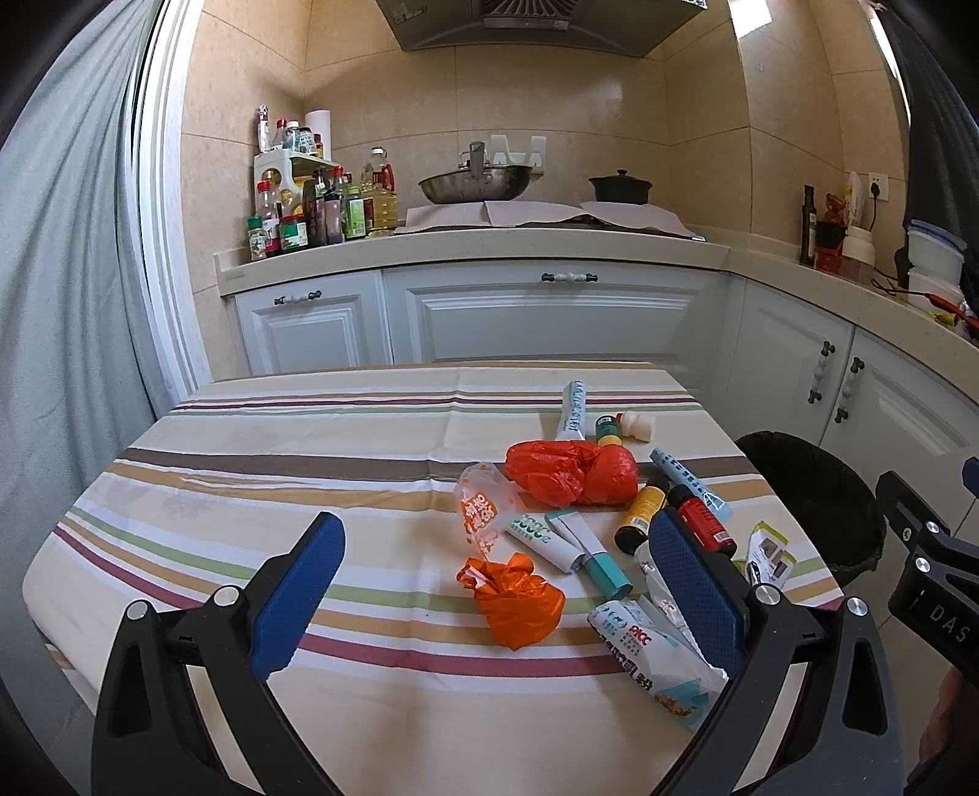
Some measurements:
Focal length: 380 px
the larger red bag near column 562, row 474 tip-to-tip length (centimeters)	9.5
foreground pick, the printed white wrapper near column 678, row 678 vs the larger red bag near column 562, row 474	printed white wrapper
the larger red bag near column 562, row 474 physical width (centimeters)	4.6
the small orange bag near column 521, row 606 camera range (centimeters)	16.5
